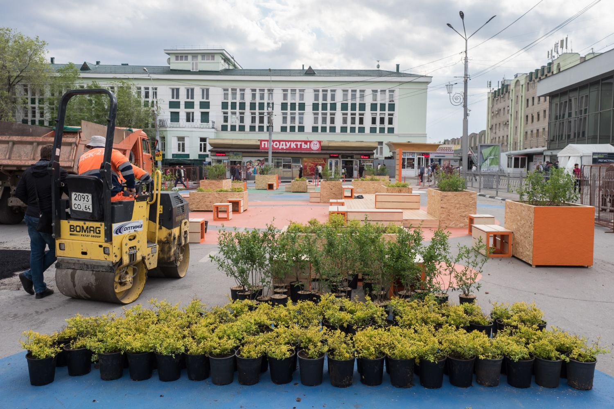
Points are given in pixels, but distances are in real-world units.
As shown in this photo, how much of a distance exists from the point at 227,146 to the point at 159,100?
13.3 metres

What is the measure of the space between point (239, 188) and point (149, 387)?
571 inches

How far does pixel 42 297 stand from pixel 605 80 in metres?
39.6

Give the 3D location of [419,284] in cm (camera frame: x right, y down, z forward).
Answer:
(146, 105, 569)

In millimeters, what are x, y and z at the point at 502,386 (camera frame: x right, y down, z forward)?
(1688, 1571, 3773)

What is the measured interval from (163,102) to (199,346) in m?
62.2

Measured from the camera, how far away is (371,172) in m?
42.2

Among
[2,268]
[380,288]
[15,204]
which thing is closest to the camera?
[380,288]

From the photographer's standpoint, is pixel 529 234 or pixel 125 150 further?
pixel 125 150

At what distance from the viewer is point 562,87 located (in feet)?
127

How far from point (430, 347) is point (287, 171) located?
5025 cm

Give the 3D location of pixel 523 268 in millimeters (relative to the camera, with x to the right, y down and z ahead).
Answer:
(4068, 1195, 8203)

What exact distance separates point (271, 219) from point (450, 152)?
58.4 metres

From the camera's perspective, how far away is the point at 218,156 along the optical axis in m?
55.9

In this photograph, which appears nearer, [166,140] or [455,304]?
[455,304]

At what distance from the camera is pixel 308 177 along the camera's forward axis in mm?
55812

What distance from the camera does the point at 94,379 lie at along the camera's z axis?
3896mm

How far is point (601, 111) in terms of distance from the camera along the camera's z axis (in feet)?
111

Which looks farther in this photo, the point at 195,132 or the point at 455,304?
the point at 195,132

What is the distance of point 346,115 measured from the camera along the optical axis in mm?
62125

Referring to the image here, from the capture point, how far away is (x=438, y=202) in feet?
44.3

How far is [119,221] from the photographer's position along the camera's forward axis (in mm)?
5336

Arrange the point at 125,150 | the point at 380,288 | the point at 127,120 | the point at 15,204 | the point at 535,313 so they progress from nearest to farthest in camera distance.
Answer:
the point at 535,313, the point at 380,288, the point at 15,204, the point at 125,150, the point at 127,120
